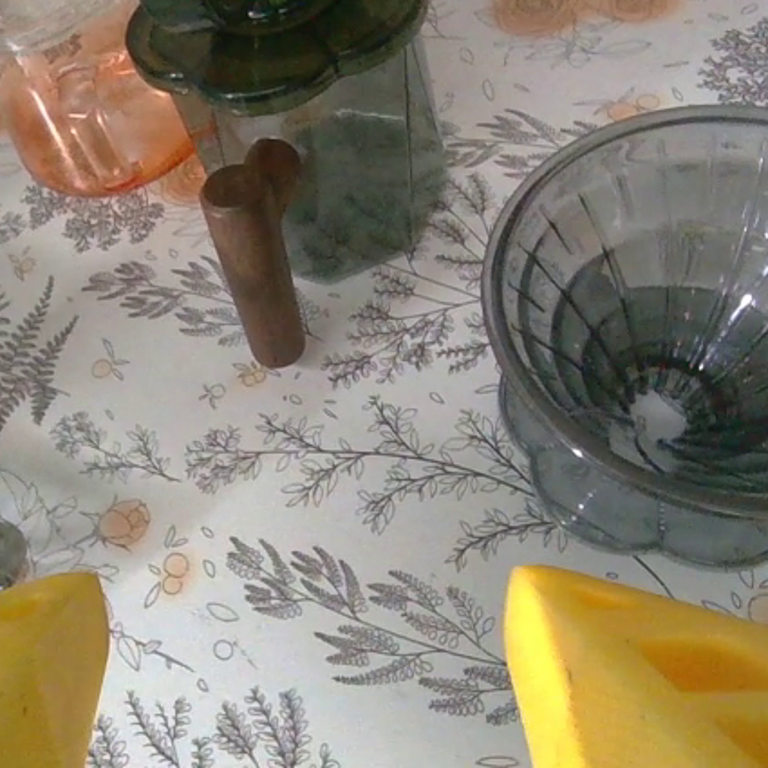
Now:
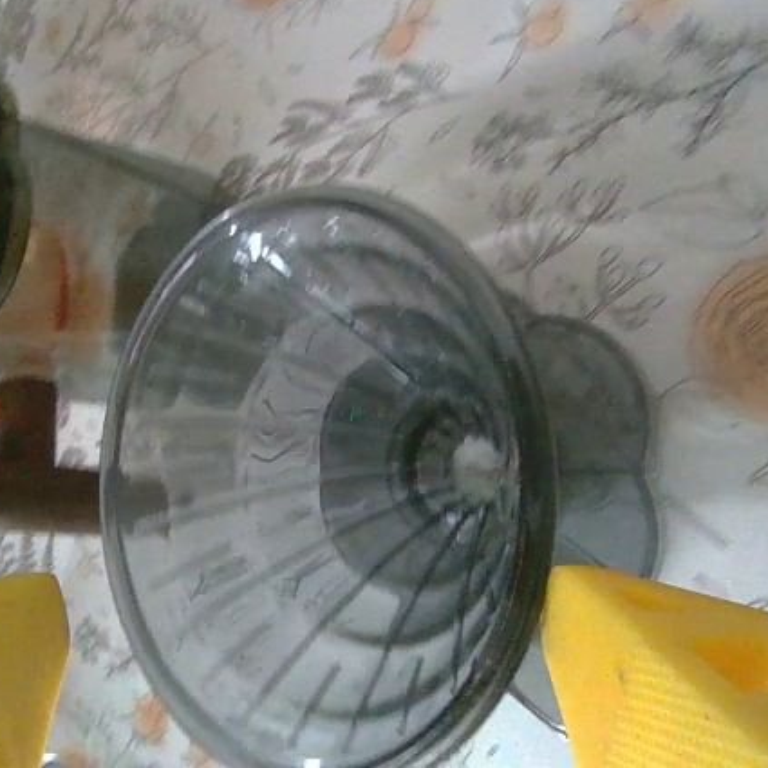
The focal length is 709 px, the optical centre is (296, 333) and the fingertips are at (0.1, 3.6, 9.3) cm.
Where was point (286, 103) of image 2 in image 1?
[503, 106]
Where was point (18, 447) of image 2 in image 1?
[275, 188]
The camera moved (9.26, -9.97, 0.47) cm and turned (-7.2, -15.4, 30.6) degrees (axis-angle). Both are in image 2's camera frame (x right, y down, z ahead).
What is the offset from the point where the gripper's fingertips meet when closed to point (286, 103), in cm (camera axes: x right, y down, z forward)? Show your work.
Match in image 1: (503, 106)
Lens distortion: small
Without the rotation = (503, 106) rotated by (7.2, 15.4, -30.6) degrees = (540, -165)
Disparity in y = -165 - 103 = -268 px
Pixels from centre = -165 - 333 = -498 px
Depth = (focal length × move down - pixels from centre × move ahead) / disparity = (709 × (-9.97) - (-498) × 0.47) / (-268) = (-7068.73 - (-234.06)) / (-268) = -6834.67 / (-268) = 25.5 cm
Right of the camera = (x - centre x) × depth / focal length = (286 - 296) × 25.5 / 709 = -0.4 cm
Down from the camera = (y - centre y) × depth / focal length = (103 - 333) × 25.5 / 709 = -8.3 cm
From the fingertips = (right, down, depth) - fingertips = (-0.4, -8.3, 25.5) - (0.1, 3.6, 9.3) = (-0.5, -11.9, 16.2) cm
Between the fingers? no
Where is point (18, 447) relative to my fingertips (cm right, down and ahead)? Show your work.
Match in image 1: (275, 188)
Lens distortion: small
Without the rotation = (275, 188) rotated by (7.2, 15.4, -30.6) degrees = (362, 75)
Disparity in y = 75 - 447 = -372 px
Pixels from centre = 75 - 333 = -258 px
Depth = (focal length × move down - pixels from centre × move ahead) / disparity = (709 × (-9.97) - (-258) × 0.47) / (-372) = (-7068.73 - (-121.26)) / (-372) = -6947.47 / (-372) = 18.7 cm
Right of the camera = (x - centre x) × depth / focal length = (18 - 296) × 18.7 / 709 = -7.3 cm
Down from the camera = (y - centre y) × depth / focal length = (447 - 333) × 18.7 / 709 = 3.0 cm
From the fingertips = (right, down, depth) - fingertips = (-7.3, 3.0, 18.7) - (0.1, 3.6, 9.3) = (-7.4, -0.6, 9.4) cm
Between the fingers? no
